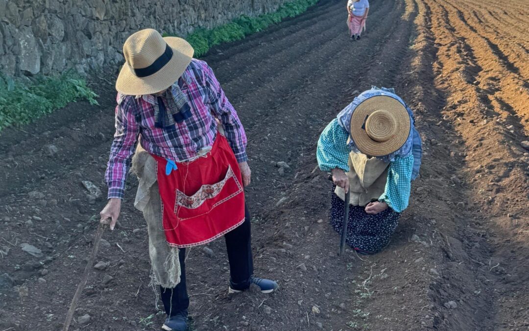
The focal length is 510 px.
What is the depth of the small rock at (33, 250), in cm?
423.4
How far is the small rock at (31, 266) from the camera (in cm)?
403.1
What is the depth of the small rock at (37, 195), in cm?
490.6
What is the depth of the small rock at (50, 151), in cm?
580.1
